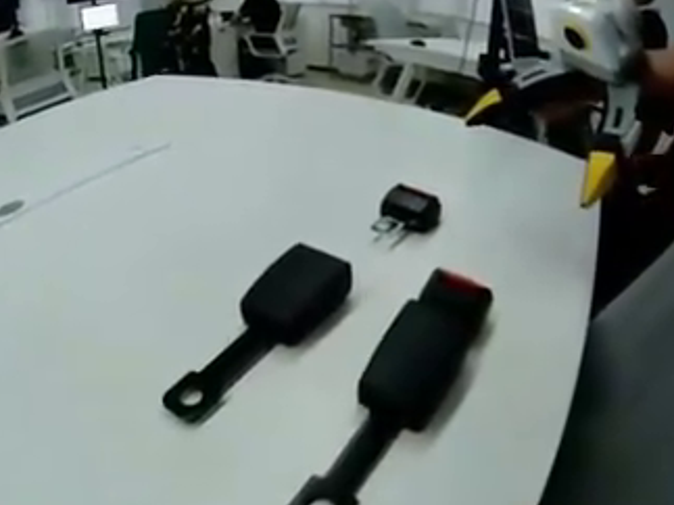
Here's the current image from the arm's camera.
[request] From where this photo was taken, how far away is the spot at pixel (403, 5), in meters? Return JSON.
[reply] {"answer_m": 3.627}
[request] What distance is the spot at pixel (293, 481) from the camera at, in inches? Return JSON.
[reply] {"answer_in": 7.9}
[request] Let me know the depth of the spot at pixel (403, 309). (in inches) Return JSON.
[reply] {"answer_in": 10.7}
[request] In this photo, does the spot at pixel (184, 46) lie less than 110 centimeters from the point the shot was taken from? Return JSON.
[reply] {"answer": false}
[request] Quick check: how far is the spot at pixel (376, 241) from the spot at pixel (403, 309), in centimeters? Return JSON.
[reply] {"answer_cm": 12.9}
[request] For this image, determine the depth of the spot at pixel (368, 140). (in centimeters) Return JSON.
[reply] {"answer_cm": 62.0}
